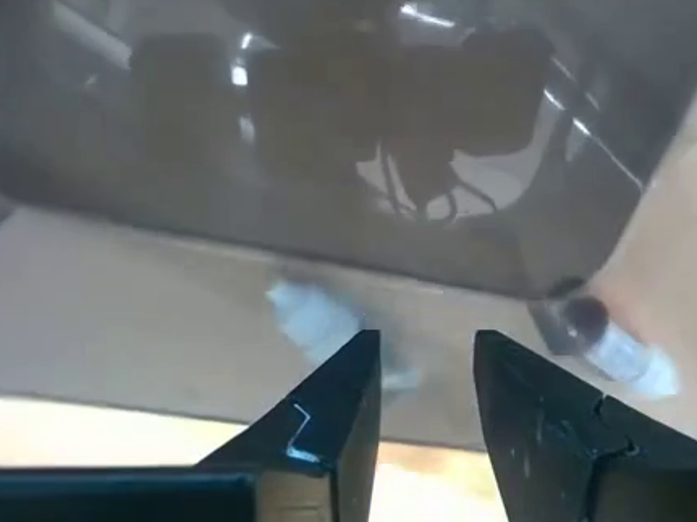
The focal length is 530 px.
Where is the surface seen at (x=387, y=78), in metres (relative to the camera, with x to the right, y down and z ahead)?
(0.009, -0.041, 0.120)

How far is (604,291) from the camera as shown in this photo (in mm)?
155

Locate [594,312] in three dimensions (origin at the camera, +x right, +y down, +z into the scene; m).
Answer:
(0.076, 0.016, 0.158)

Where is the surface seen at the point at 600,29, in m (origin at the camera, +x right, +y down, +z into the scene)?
(0.058, -0.053, 0.118)

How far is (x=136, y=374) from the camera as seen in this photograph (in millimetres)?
161

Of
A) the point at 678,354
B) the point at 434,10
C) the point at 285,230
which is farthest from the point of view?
the point at 678,354

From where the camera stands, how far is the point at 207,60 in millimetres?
118

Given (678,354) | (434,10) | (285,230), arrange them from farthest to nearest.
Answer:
(678,354)
(285,230)
(434,10)

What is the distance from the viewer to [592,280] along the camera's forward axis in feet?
0.501

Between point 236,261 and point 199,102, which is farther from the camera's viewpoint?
point 236,261

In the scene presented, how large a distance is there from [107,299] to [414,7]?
110mm

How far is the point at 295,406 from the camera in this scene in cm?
7.2

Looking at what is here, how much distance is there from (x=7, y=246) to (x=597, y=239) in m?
0.159

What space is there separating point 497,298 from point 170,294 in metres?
0.093

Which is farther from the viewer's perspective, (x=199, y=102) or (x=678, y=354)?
(x=678, y=354)

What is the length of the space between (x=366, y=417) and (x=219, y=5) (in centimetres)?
9.0

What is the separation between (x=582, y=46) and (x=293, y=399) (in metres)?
0.103

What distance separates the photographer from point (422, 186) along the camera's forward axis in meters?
0.134

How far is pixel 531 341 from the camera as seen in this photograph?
6.36 inches

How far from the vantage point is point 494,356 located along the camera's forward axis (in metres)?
0.095

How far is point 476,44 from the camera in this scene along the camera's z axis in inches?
4.60

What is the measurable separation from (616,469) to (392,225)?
9.2 cm

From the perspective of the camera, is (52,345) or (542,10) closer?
(542,10)
